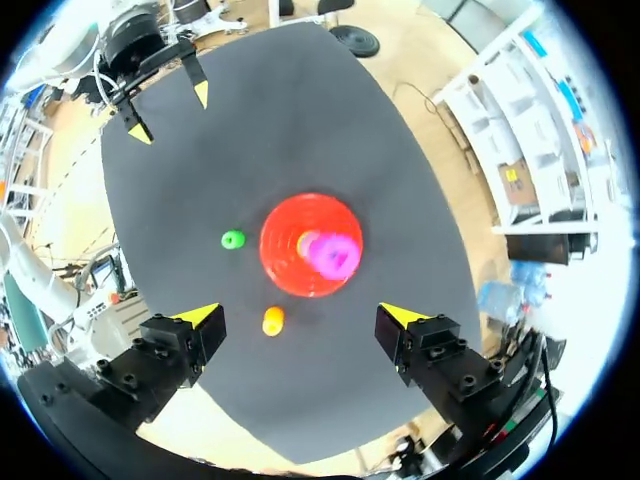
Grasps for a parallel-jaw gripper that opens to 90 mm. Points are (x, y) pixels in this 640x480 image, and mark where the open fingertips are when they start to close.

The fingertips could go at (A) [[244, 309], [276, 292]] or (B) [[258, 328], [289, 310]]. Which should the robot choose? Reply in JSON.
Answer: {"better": "B", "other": "misses"}

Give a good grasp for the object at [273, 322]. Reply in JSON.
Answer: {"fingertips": [[259, 315], [289, 323]]}

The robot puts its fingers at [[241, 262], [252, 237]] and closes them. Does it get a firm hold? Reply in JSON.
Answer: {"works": false, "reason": "slips"}

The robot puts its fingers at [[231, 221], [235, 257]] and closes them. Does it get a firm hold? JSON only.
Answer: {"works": true}

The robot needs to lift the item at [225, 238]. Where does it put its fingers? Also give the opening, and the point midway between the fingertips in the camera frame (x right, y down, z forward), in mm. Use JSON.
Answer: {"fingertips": [[234, 224], [236, 253]], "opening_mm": 46, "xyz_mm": [-116, 8, 326]}

